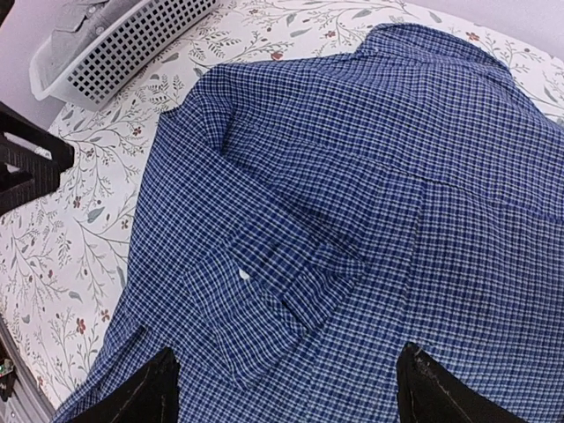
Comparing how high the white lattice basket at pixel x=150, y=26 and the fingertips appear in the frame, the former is higher.
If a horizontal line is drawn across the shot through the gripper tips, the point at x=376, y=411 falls below it.
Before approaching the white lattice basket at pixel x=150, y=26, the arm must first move 19cm to the left and 18cm up.
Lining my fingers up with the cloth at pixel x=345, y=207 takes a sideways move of 5cm to the right.
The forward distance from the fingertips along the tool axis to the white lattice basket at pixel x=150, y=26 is 36cm.
